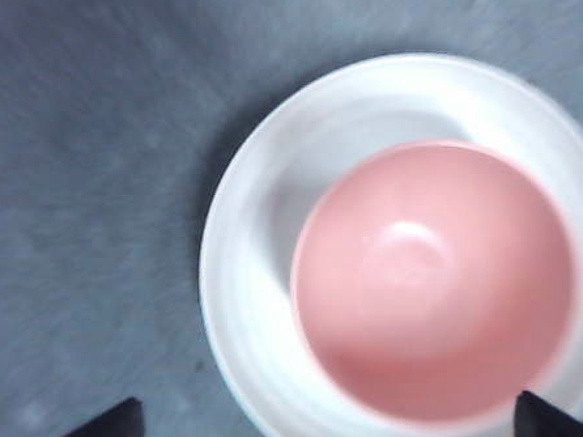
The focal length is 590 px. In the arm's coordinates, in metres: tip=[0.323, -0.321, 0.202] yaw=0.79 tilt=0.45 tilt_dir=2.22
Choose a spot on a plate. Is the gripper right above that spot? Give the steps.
Plate: at (378, 104)
Where the gripper would land: (314, 367)
Offset right in the picture ≈ 0.032 m
Offset up in the picture ≈ 0.122 m
Picture right, in the arm's axes = (cos(yaw), sin(yaw)) = (cos(0.79), sin(0.79)) = (0.704, 0.710)
Picture up, in the arm's axes = (-sin(yaw), cos(yaw)) = (-0.710, 0.704)
Move = offset right × picture right + offset up × picture up = 0.032 × (0.704, 0.710) + 0.122 × (-0.710, 0.704) = (-0.064, 0.109) m
Target = tip + move = (0.323, -0.321) + (-0.064, 0.109) = (0.259, -0.212) m
Distance to move = √((-0.064)² + 0.109²) = 0.126 m
Lined up (within 0.02 m)? 0.126 ≥ 0.02, so no
